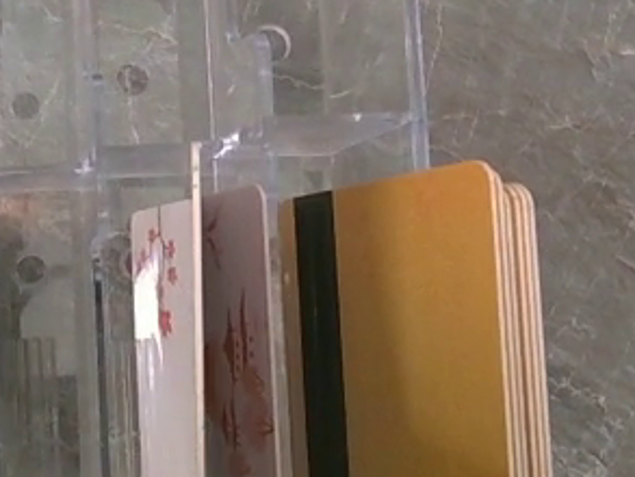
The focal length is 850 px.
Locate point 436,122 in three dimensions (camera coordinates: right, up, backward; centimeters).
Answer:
(3.0, 3.0, -22.6)

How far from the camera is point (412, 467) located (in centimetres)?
11.0

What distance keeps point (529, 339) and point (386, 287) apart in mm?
22

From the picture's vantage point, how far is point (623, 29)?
23.6 centimetres

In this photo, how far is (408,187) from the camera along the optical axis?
112 mm

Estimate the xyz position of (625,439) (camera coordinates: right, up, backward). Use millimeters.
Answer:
(79, -52, -231)

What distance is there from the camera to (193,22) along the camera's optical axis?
213 mm

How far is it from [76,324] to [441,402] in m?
0.121

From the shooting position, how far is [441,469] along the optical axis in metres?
0.106

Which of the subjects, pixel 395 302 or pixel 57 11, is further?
pixel 57 11

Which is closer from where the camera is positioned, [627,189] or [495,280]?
[495,280]

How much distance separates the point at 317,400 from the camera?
12.7cm

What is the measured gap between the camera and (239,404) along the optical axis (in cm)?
12.4

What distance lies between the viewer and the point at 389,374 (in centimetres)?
11.4

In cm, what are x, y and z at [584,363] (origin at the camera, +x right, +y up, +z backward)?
(6.8, -3.2, -23.0)

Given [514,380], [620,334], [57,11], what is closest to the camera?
[514,380]

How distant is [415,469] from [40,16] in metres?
0.152

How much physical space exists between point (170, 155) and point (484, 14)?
0.299ft

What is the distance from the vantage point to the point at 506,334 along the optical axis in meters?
0.098

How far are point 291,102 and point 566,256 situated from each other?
0.082 metres

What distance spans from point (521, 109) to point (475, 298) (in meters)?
0.139

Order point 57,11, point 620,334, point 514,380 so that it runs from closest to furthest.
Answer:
point 514,380
point 57,11
point 620,334
